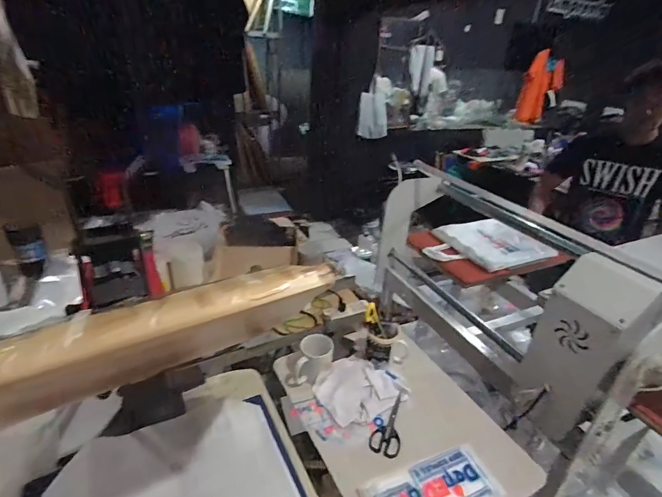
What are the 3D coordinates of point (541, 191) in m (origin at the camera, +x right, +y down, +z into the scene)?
(1.145, -0.312, 2.052)

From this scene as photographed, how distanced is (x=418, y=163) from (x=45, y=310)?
1.297 m

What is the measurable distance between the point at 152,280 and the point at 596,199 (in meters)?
1.799

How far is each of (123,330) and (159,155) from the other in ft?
7.971

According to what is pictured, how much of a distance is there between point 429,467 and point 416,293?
0.697 meters

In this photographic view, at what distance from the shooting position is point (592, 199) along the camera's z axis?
165.5 cm

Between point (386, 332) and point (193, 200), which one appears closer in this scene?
point (386, 332)

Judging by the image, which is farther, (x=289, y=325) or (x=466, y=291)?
(x=466, y=291)

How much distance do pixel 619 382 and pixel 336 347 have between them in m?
0.655

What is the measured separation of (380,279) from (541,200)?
1.110 metres

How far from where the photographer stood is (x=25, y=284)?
1223mm

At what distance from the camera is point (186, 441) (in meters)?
0.654

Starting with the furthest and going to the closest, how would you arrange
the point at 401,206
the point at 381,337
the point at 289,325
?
the point at 401,206
the point at 289,325
the point at 381,337

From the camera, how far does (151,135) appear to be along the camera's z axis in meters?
2.403

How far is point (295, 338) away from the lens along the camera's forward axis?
1.067m

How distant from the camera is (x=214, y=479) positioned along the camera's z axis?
61.1 centimetres

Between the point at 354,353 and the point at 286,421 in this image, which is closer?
the point at 286,421

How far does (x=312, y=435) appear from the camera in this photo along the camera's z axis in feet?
2.717

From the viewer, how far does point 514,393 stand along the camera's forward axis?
1.069m

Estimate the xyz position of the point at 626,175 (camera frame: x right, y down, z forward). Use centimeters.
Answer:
(123.5, -30.6, 157.3)

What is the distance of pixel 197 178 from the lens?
260.7cm

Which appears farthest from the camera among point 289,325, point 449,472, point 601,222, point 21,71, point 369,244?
point 369,244

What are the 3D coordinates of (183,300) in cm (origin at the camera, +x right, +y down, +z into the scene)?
(-12.7, 4.4, 32.5)
